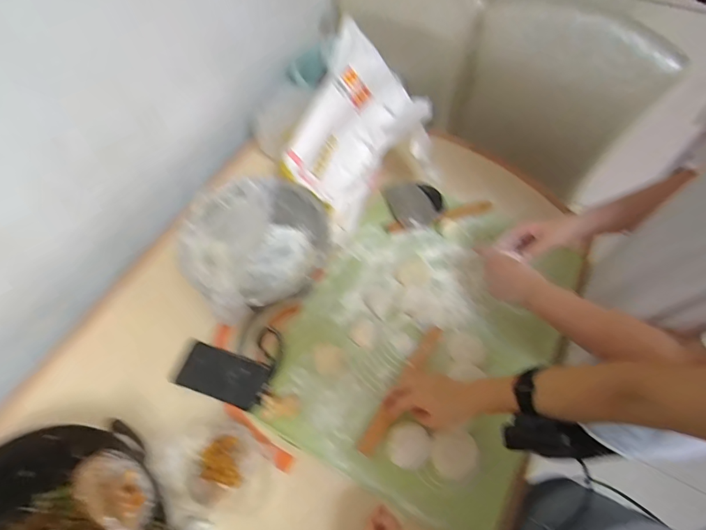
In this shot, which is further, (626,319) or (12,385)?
(12,385)

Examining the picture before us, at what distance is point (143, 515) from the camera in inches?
20.94

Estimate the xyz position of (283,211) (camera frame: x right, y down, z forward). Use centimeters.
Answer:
(-15.2, -11.6, 88.6)

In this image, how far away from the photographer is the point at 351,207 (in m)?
0.811

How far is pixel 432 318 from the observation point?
78.3cm

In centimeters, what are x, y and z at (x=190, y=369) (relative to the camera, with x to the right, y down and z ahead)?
(-29.6, 19.0, 74.1)

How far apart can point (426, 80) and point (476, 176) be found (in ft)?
2.158

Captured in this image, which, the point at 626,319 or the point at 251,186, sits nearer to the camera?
the point at 626,319

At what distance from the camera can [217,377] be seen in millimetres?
733

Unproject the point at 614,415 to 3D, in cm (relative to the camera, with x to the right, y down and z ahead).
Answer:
(27.4, 15.8, 42.4)

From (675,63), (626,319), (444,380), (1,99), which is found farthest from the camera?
(675,63)

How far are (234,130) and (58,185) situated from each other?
1.247 feet

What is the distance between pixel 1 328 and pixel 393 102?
817 mm

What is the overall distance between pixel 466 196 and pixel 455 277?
29.2cm

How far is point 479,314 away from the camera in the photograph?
0.794 m

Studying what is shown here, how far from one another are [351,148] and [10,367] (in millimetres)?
732

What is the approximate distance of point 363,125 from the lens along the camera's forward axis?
0.700 metres

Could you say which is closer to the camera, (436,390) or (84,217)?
(436,390)

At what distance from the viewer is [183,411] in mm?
688

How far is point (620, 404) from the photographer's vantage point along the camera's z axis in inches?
16.31

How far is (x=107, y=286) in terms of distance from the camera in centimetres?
84.9

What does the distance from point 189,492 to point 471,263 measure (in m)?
0.659

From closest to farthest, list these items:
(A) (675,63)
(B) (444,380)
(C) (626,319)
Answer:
(C) (626,319), (B) (444,380), (A) (675,63)
